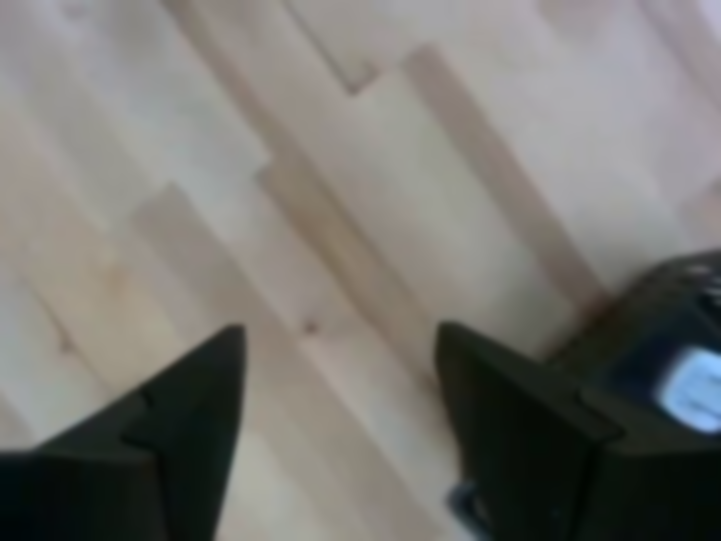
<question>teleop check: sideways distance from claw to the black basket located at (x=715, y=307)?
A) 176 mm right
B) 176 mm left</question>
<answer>A</answer>
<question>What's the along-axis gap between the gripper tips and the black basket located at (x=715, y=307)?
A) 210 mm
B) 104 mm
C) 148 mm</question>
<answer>B</answer>
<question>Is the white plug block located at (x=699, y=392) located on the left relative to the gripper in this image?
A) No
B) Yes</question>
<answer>A</answer>
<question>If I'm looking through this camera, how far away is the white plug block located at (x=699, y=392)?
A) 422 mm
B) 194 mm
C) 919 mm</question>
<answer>B</answer>
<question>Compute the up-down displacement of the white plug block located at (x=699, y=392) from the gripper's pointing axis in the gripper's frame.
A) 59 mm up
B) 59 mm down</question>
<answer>B</answer>
